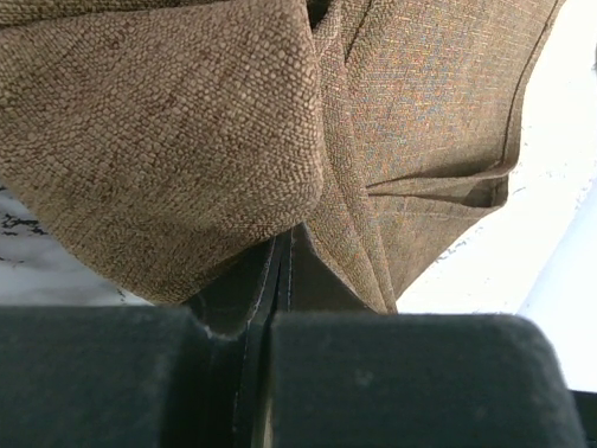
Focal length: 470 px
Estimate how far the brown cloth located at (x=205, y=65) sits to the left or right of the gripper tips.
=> 13mm left
